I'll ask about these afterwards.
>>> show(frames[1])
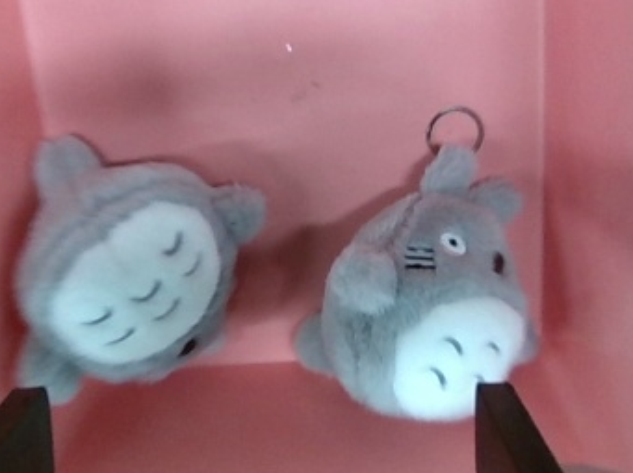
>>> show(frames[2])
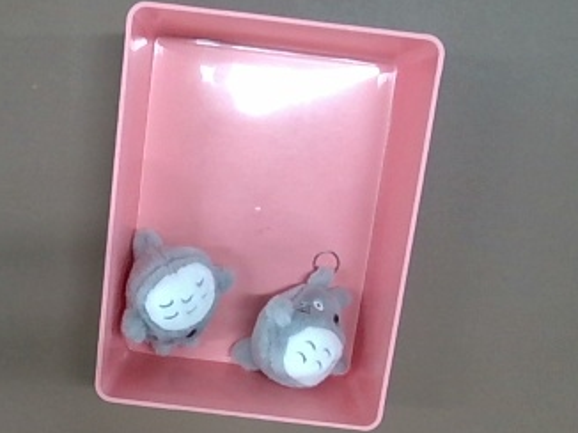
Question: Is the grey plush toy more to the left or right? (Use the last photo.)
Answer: left

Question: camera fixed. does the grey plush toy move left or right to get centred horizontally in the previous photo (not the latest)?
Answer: right

